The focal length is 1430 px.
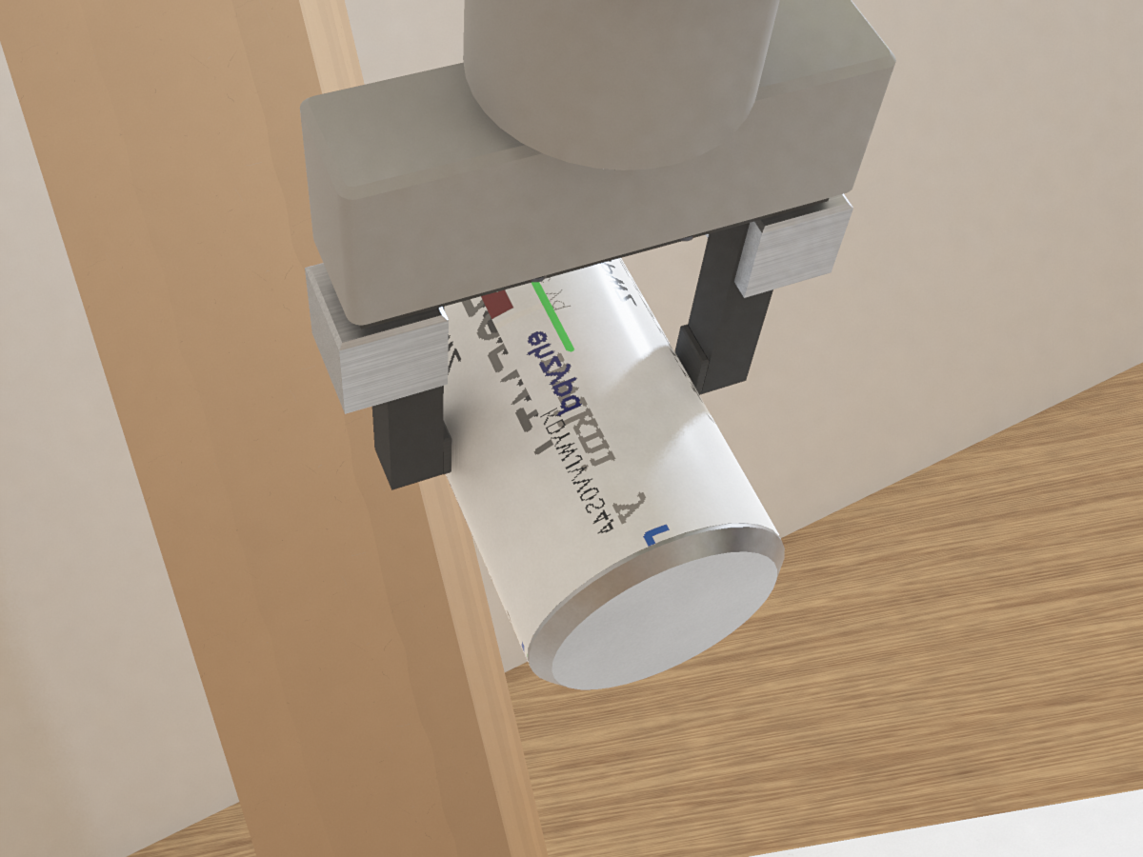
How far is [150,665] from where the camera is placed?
7.899ft

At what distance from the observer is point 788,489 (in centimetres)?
313.0

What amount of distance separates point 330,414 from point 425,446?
758 mm

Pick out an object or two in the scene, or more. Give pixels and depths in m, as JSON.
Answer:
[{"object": "can", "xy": [598, 482], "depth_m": 0.317}]

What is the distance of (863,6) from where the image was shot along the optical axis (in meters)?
3.017

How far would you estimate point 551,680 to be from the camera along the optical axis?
1.104 ft

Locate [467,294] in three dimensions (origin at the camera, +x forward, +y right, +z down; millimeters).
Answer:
(283, -21, -27)

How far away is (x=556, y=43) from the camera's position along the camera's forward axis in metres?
0.231

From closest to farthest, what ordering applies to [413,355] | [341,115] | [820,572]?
[341,115], [413,355], [820,572]

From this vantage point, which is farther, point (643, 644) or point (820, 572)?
point (820, 572)

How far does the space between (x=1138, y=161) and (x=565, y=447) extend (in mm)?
3630

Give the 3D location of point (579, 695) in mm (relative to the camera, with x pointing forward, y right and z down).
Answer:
(2658, 15, 498)

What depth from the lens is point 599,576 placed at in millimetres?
308

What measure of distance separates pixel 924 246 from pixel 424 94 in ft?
10.179

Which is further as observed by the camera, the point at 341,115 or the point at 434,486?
the point at 434,486

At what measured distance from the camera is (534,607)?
319 millimetres

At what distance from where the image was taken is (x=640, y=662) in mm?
347

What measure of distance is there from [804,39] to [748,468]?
2.802 metres
